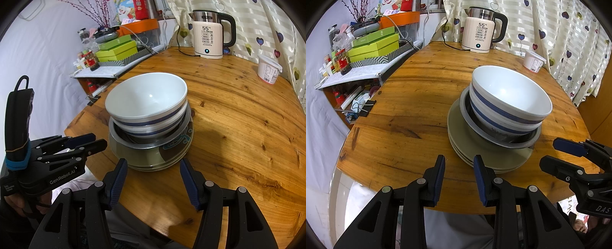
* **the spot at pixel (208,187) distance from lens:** 69 millimetres
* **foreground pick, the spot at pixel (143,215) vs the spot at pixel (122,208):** The spot at pixel (143,215)
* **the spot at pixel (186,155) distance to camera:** 189 millimetres
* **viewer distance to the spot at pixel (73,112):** 999 millimetres
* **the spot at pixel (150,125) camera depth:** 127 millimetres
